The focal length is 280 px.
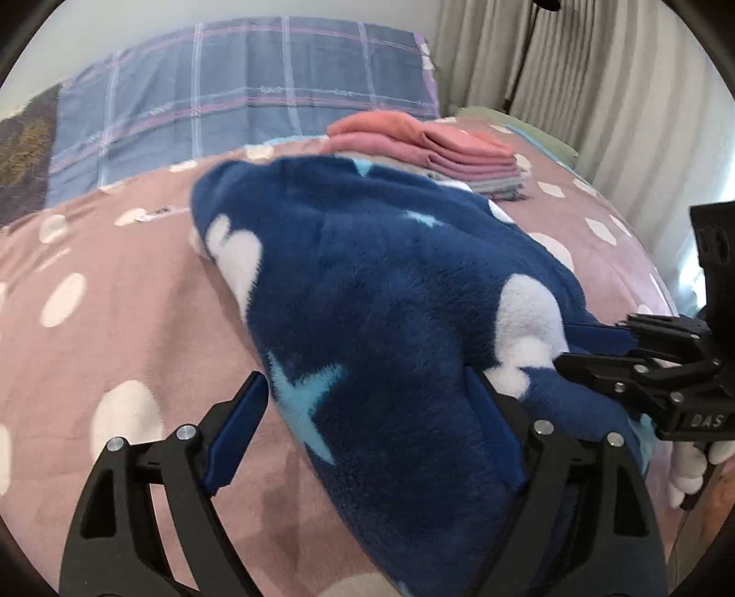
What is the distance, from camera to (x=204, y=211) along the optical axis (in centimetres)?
16.9

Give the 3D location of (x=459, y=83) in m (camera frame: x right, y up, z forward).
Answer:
(0.471, 1.067, 1.043)

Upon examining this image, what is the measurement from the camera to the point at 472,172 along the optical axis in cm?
28.7

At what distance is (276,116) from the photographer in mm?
688

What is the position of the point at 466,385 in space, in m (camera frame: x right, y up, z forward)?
(0.038, -0.032, 0.097)

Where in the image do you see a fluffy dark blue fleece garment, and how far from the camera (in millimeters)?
(389, 295), 102 millimeters

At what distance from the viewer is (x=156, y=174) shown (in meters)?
0.48

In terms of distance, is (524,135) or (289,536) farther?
(524,135)

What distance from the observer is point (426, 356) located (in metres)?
0.10

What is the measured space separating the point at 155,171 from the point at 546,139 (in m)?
1.19

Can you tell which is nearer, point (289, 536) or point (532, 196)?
point (289, 536)

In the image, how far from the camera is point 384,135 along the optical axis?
30.7 cm

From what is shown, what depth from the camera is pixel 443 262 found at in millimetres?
110

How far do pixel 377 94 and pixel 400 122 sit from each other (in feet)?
2.53

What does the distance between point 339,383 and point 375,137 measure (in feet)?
1.06

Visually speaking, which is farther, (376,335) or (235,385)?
(235,385)

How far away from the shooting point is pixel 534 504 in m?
0.04

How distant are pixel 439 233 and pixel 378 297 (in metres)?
0.04
